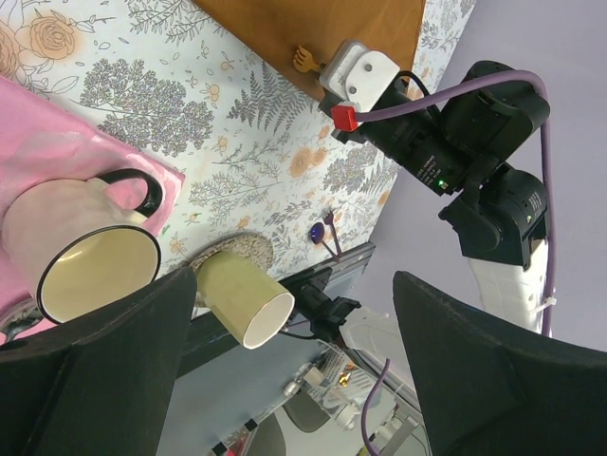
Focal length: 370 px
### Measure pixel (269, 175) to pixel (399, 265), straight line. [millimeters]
552

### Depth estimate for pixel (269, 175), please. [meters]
0.495

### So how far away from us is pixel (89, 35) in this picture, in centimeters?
25.9

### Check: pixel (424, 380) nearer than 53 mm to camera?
no

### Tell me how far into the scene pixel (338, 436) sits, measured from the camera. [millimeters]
1710

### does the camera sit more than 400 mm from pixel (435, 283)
yes

